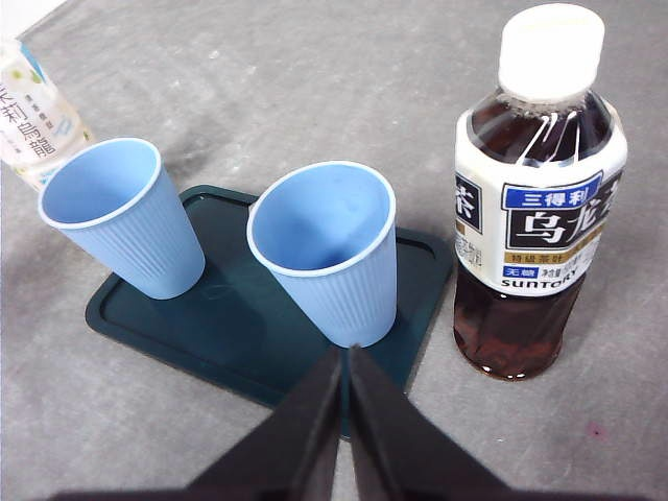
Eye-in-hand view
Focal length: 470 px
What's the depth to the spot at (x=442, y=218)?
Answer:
37.2 cm
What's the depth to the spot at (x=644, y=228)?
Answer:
33.0 cm
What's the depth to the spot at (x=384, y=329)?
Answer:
30.8 cm
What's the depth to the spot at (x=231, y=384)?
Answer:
31.7 cm
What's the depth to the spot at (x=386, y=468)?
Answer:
7.2 cm
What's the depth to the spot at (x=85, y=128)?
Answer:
38.4 cm
